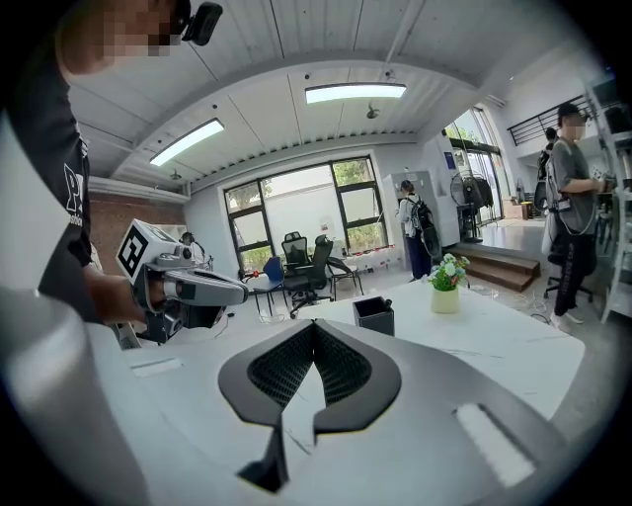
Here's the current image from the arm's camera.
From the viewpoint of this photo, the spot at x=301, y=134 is 237 centimetres away.
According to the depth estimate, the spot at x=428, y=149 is 275 centimetres from the camera.
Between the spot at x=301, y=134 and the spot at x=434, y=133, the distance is 277 centimetres.
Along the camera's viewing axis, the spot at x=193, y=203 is 297 centimetres out.
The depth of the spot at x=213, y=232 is 305 centimetres.
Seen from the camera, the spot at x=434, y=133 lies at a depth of 215 centimetres.
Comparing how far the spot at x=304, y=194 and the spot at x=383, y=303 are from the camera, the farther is the spot at x=304, y=194.
